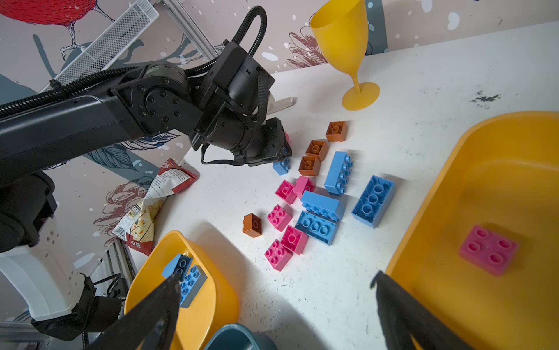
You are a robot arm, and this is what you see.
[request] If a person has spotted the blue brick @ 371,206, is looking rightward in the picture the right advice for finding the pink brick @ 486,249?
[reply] yes
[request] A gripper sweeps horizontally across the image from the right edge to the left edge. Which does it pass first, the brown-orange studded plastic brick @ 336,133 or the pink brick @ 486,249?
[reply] the pink brick
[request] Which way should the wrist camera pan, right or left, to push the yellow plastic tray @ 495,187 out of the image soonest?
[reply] left
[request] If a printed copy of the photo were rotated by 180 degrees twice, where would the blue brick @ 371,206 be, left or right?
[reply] right
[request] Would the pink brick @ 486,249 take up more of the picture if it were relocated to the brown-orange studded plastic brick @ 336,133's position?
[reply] no
